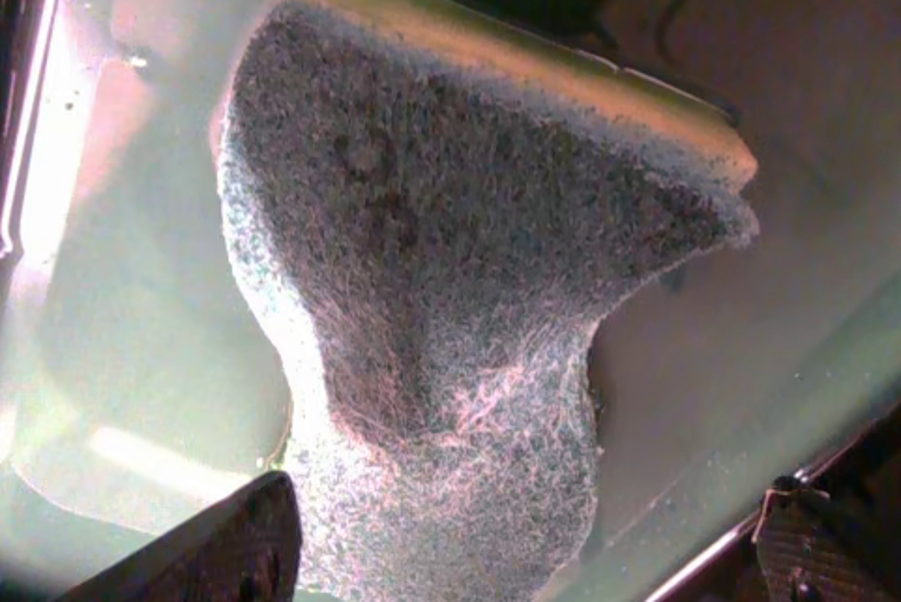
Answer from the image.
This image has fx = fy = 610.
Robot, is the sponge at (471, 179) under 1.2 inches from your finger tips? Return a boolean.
false
